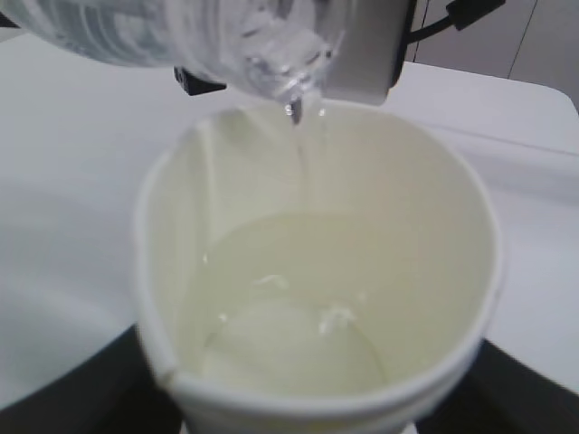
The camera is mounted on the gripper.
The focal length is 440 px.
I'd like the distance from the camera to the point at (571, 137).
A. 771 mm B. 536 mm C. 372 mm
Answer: C
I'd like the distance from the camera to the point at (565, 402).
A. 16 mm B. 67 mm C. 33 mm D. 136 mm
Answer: B
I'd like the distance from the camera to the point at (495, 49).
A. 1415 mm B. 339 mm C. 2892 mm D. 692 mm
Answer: A
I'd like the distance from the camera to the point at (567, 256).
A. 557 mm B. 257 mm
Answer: B
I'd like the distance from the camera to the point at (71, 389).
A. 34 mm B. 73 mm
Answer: B
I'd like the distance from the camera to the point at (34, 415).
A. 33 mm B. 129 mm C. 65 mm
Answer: C
